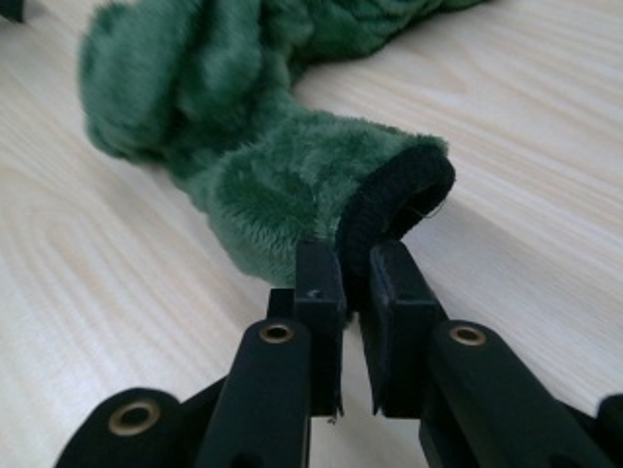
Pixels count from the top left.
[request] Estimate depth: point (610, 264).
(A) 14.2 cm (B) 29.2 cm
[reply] (A) 14.2 cm
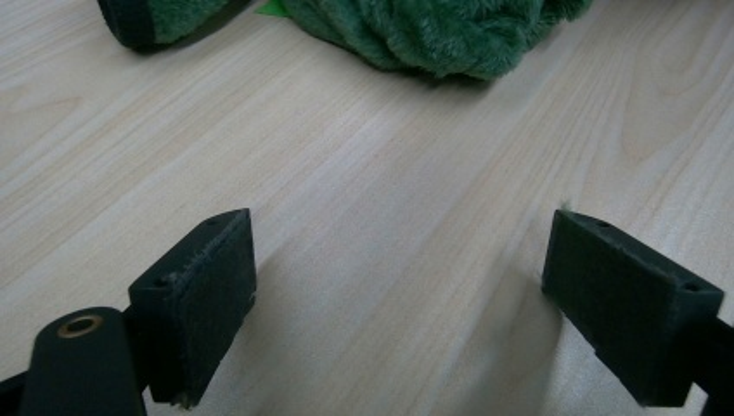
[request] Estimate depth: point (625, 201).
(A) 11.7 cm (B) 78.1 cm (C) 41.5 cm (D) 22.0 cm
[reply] (A) 11.7 cm
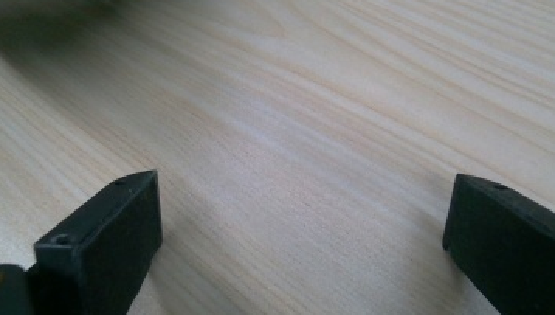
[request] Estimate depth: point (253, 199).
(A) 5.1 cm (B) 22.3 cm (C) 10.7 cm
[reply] (C) 10.7 cm
